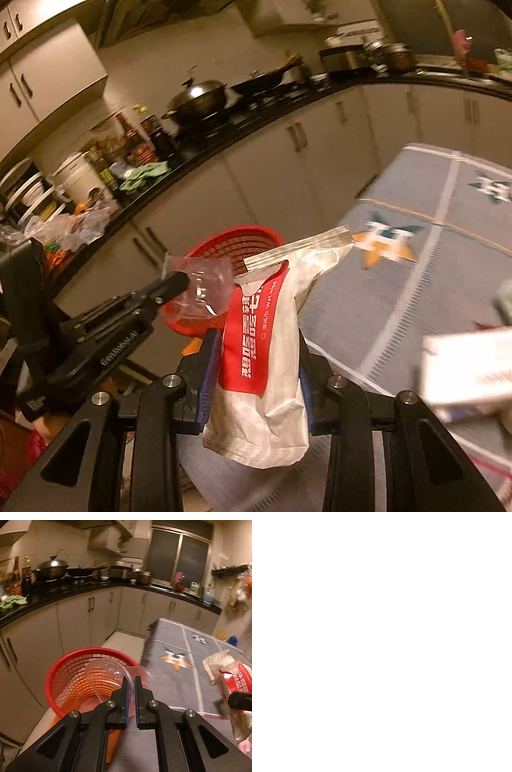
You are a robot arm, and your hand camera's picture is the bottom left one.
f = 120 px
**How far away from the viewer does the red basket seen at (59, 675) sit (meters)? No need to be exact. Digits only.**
0.24

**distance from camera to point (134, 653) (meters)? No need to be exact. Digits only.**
1.52

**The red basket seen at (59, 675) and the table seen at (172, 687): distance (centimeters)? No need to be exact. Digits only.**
26

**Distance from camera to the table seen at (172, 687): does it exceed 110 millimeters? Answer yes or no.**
Yes

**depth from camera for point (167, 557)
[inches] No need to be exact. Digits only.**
61

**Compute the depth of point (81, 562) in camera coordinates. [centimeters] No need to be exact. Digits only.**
121

